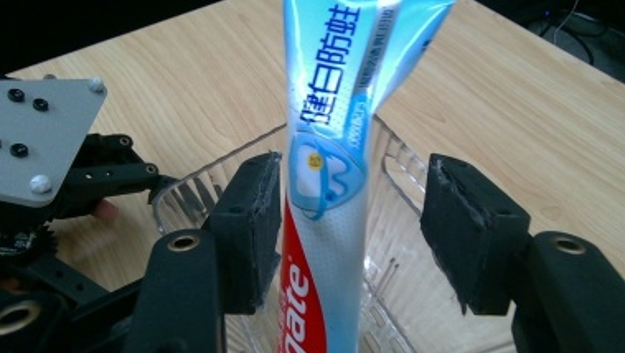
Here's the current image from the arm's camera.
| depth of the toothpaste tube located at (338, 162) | 4 inches. |
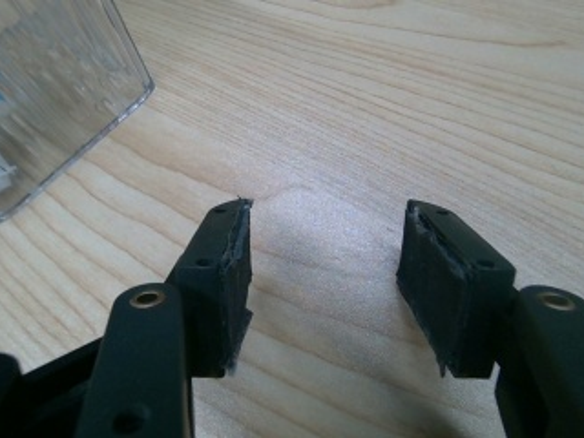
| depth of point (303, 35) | 6 inches. |
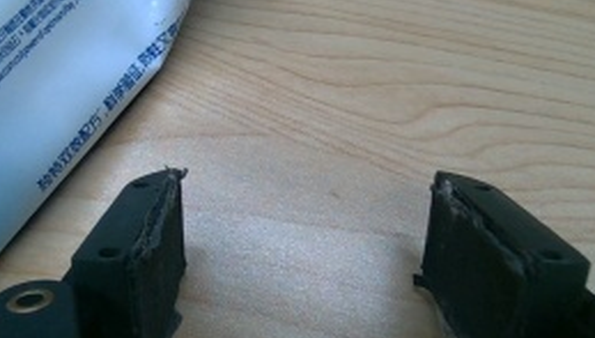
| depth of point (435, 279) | 4 inches. |
